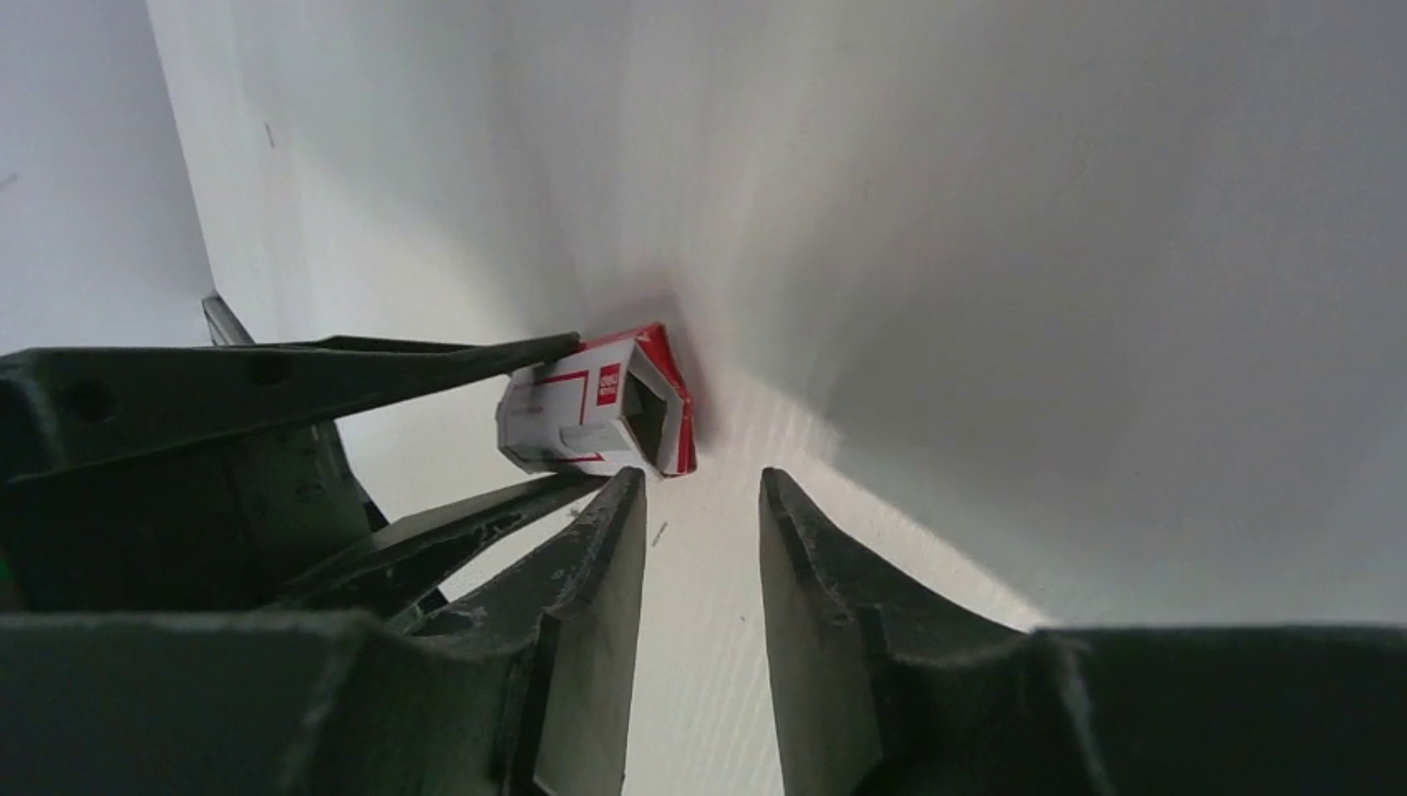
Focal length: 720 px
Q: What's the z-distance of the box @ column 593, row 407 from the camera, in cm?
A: 17.9 cm
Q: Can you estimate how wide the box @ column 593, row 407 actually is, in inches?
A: 1.4 in
